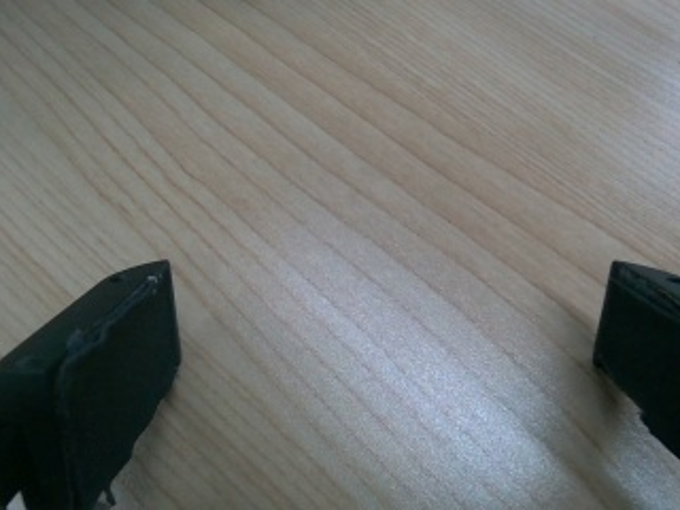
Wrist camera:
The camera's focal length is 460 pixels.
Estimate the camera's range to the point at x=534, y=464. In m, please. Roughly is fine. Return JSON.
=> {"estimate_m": 0.09}
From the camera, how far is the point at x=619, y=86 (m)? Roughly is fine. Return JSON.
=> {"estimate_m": 0.13}
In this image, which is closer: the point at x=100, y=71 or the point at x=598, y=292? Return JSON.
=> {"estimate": "point at x=598, y=292"}
